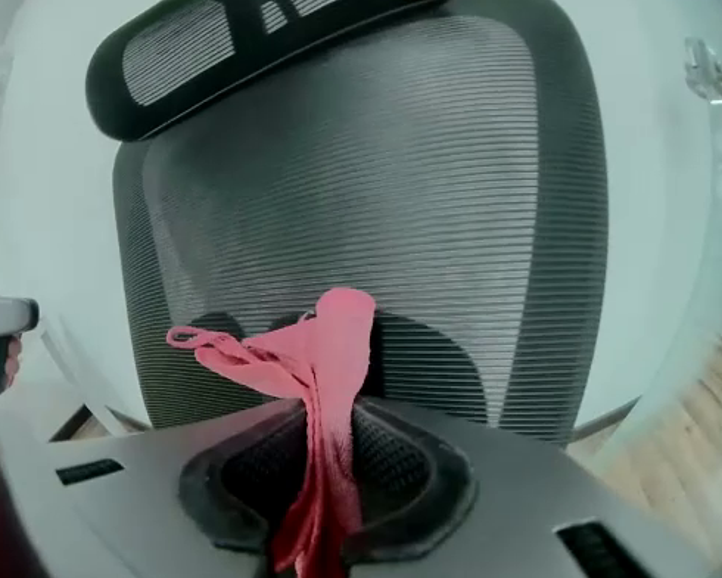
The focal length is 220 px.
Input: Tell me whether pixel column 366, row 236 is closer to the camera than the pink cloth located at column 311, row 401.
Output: No.
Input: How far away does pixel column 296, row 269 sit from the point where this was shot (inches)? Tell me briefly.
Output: Estimated at 6 inches.
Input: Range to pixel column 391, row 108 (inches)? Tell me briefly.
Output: Looks like 5 inches.
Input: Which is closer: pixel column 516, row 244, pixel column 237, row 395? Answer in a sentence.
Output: Pixel column 516, row 244 is closer.
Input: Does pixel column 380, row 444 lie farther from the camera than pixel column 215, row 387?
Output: No.
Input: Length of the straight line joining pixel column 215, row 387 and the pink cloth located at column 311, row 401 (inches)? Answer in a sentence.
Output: I get 5 inches.
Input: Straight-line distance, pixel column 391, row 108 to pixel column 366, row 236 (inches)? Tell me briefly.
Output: Approximately 3 inches.
